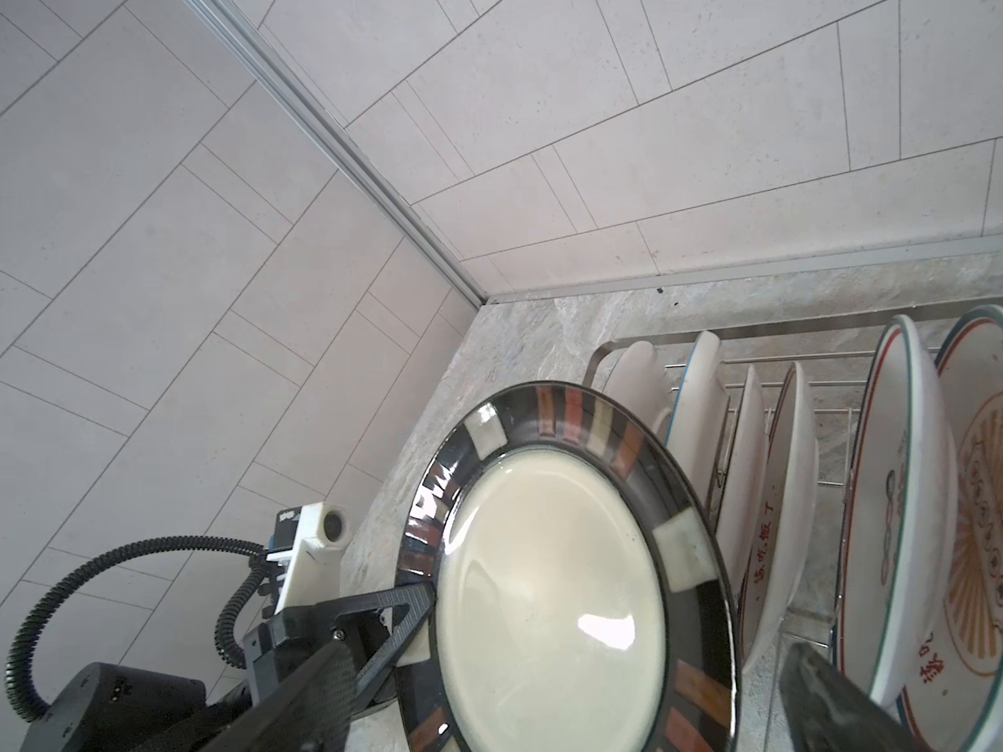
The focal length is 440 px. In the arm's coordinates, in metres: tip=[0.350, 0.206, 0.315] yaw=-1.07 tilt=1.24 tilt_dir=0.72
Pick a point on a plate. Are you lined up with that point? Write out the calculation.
Plate: at (548, 593)
Where the gripper would land, going straight down: (693, 727)
Error right in the picture ≈ -0.063 m
Error up in the picture ≈ 0.060 m
Picture right, in the arm's axes = (cos(yaw), sin(yaw)) = (cos(-1.07), sin(-1.07)) = (0.480, -0.877)
Picture up, in the arm's axes = (-sin(yaw), cos(yaw)) = (0.877, 0.480)
Move = error right × picture right + error up × picture up = -0.063 × (0.480, -0.877) + 0.060 × (0.877, 0.480) = (0.022, 0.084) m
New position = tip + move = (0.350, 0.206) + (0.022, 0.084) = (0.372, 0.290) m
Length of the move = √(0.022² + 0.084²) = 0.087 m
Lined up (within 0.02 m)? 0.087 ≥ 0.02, so no
